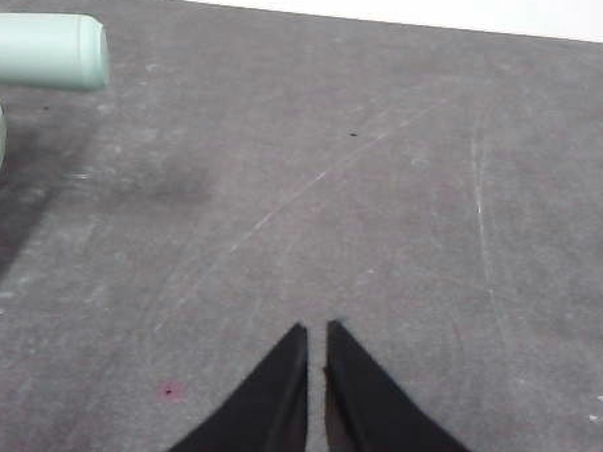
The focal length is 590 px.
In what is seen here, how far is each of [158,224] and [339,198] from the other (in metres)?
0.114

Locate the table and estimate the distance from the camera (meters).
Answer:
[410,177], 0.410 meters

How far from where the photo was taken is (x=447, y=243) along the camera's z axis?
354 millimetres

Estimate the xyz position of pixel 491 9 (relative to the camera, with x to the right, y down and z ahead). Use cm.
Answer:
(22.3, -25.4, 68.8)

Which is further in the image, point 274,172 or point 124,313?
point 274,172

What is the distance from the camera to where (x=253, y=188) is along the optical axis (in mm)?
379

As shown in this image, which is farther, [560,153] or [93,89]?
[560,153]

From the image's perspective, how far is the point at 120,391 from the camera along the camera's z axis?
0.817 feet

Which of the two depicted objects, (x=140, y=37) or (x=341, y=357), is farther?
(x=140, y=37)

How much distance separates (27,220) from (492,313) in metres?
0.254

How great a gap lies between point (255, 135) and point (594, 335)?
10.08 inches

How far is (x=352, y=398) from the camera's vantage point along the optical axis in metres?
0.090

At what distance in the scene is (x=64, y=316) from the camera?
0.278m

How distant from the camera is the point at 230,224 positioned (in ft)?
1.137

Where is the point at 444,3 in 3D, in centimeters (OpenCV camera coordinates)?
(16.7, -26.0, 68.3)

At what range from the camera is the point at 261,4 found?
0.681m

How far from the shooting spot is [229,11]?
659 millimetres

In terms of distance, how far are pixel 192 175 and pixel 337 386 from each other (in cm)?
30.2
